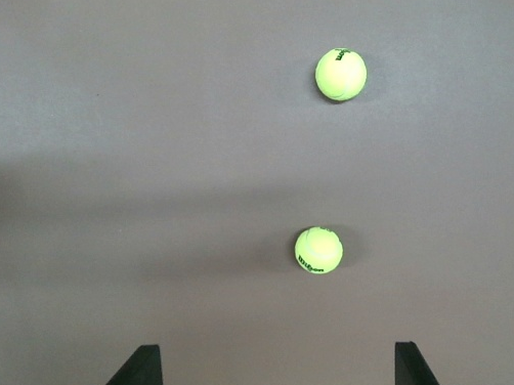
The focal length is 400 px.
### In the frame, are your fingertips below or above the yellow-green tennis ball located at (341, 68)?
below

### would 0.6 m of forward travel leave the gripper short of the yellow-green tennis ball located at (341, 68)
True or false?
false

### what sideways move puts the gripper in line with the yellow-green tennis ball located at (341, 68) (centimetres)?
right by 6.2 cm

